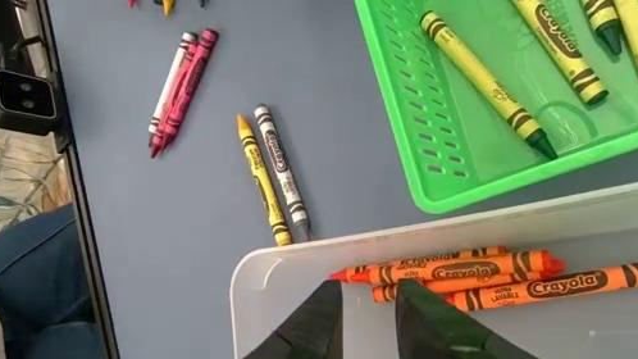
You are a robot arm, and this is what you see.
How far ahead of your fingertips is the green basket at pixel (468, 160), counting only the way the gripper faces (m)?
Projected onto the approach axis, the distance from the fingertips to the green basket at pixel (468, 160) comes to 0.089m.
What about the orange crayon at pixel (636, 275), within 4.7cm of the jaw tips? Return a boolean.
False
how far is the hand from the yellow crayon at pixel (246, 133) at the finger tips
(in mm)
Measured at the fingertips, my distance to the yellow crayon at pixel (246, 133) is 182mm.
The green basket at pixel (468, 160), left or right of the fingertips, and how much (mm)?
Taken left-right from the claw, the green basket at pixel (468, 160) is located 51mm right.
